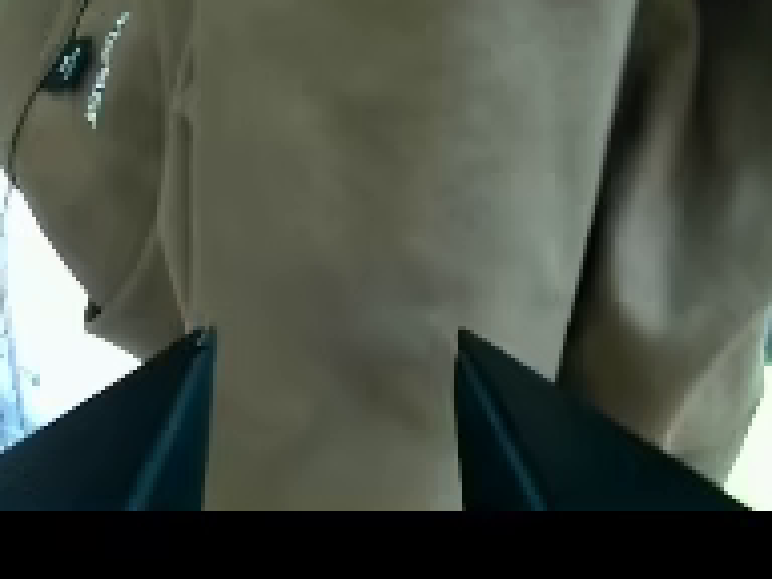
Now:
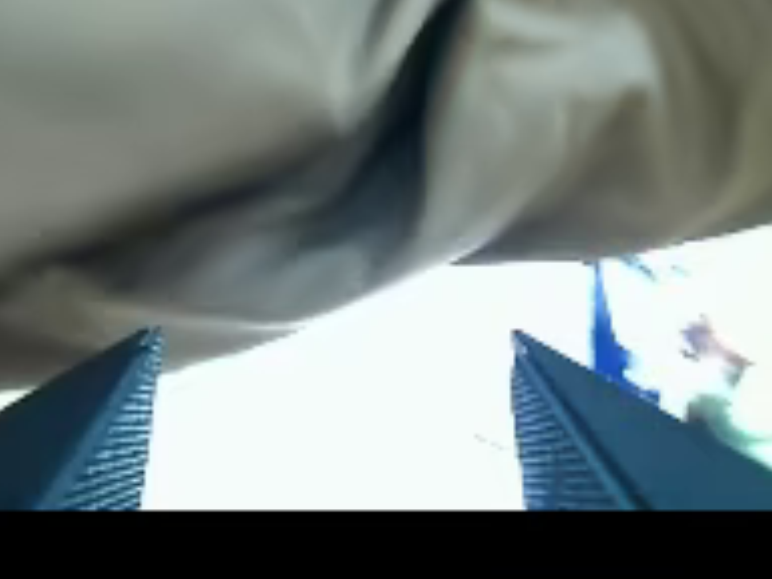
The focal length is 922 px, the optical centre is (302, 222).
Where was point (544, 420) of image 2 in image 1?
on the gripper
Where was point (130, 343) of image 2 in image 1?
on the gripper
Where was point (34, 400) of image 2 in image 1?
on the gripper
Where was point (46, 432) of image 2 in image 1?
on the gripper
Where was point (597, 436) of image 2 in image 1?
on the gripper
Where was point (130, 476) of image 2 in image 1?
on the gripper
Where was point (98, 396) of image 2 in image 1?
on the gripper
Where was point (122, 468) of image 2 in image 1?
on the gripper
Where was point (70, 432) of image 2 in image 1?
on the gripper
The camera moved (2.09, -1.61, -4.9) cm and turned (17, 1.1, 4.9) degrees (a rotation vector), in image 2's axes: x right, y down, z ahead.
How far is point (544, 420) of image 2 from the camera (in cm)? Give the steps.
Match in image 1: it moves with the camera, so can't triangulate
Estimated depth ≈ 14.9 cm
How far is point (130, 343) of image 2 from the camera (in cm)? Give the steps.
Match in image 1: it moves with the camera, so can't triangulate
Estimated depth ≈ 15.2 cm
